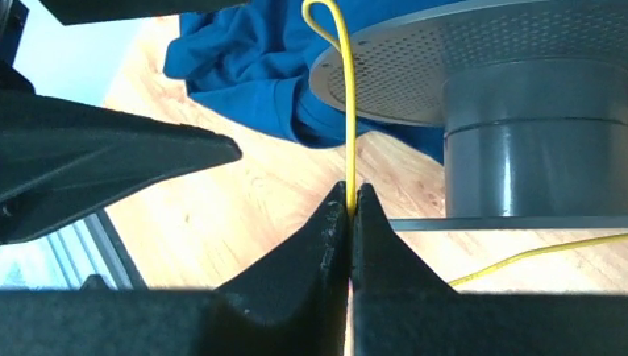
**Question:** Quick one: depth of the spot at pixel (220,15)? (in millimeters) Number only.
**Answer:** 496

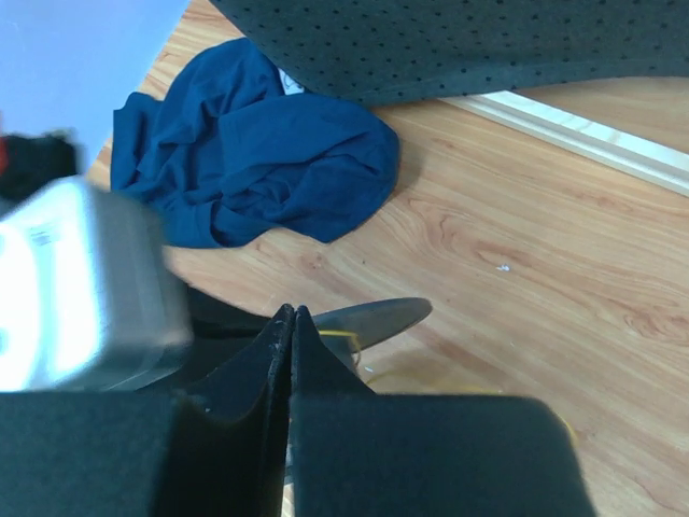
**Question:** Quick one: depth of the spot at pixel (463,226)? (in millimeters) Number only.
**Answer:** 444

